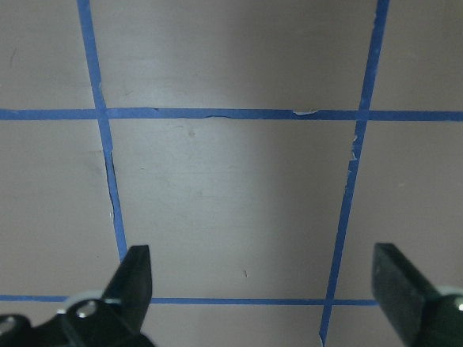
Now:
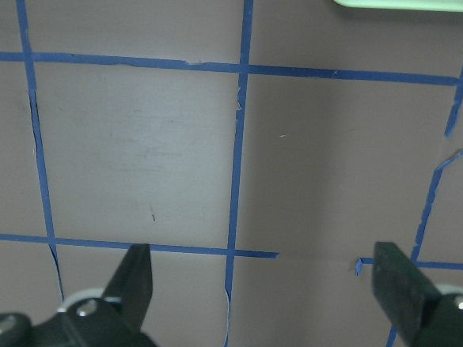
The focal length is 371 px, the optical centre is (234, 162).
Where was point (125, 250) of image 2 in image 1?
[212, 305]
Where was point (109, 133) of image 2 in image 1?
[199, 191]
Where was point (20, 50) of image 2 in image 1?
[93, 107]
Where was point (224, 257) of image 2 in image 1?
[321, 306]
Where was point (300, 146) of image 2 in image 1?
[419, 195]
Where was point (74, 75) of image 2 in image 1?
[157, 131]
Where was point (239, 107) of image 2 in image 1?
[353, 158]
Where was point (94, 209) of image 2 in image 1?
[179, 268]
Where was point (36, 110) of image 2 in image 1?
[112, 171]
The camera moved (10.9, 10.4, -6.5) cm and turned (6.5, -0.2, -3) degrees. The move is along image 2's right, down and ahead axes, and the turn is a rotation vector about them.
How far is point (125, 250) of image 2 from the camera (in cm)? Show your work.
Match in image 1: (212, 305)
Lens distortion: small
Corrected for the turn = (212, 305) rotated by (-6.5, 0.2, 3) degrees = (203, 354)
Shift in y = 354 - 250 = 104 px
Pixels from centre = 354 - 162 = 192 px
Depth = (focal length × move down - pixels from centre × move ahead) / shift = (371 × 10.4 - 192 × (-6.5)) / 104 = (3858.4 - (-1248)) / 104 = 5106.4 / 104 = 49.1 cm
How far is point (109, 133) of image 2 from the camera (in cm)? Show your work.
Match in image 1: (199, 191)
Lens distortion: small
Corrected for the turn = (199, 191) rotated by (-6.5, 0.2, 3) degrees = (197, 232)
Shift in y = 232 - 133 = 99 px
Pixels from centre = 232 - 162 = 70 px
Depth = (focal length × move down - pixels from centre × move ahead) / shift = (371 × 10.4 - 70 × (-6.5)) / 99 = (3858.4 - (-455)) / 99 = 4313.4 / 99 = 43.6 cm
